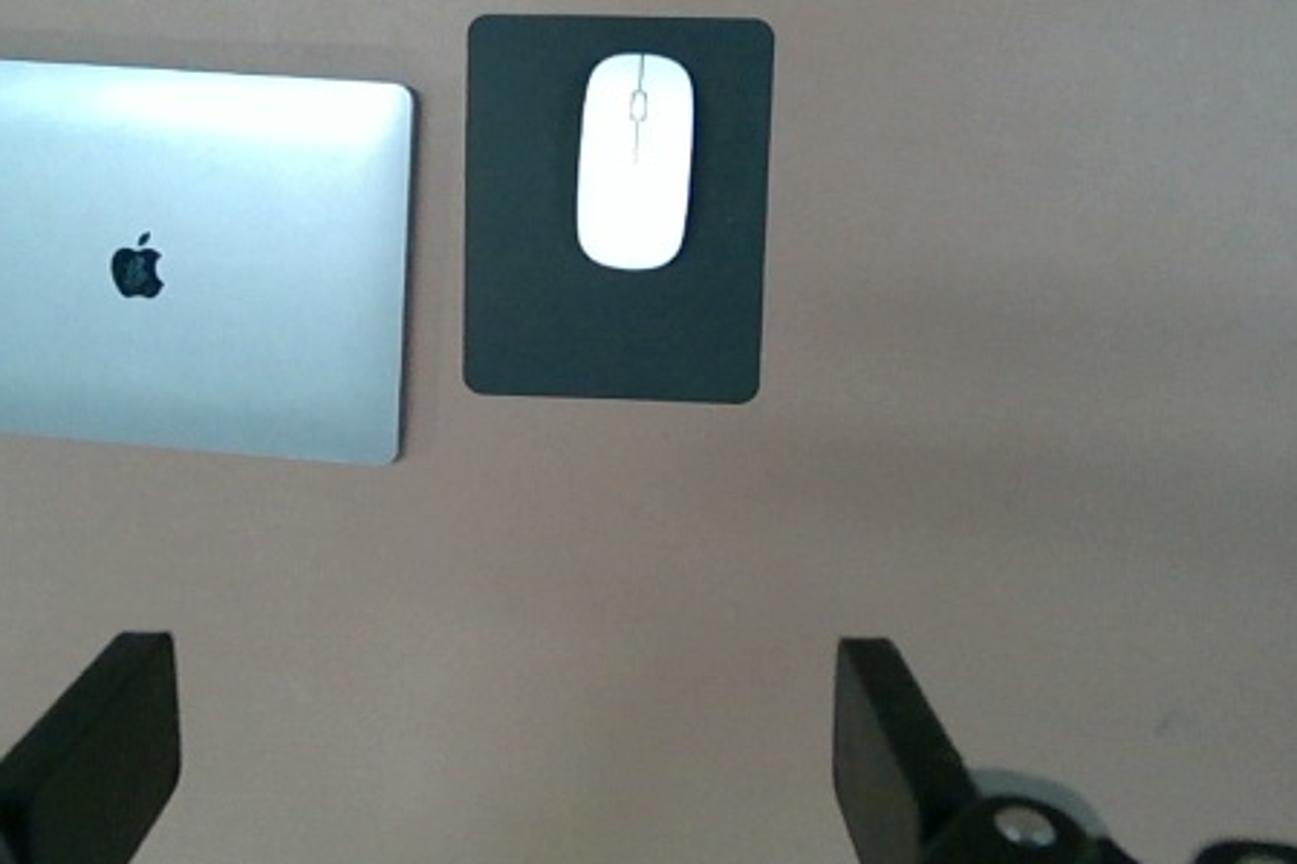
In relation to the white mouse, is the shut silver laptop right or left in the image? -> Left.
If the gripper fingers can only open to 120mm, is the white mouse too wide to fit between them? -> No.
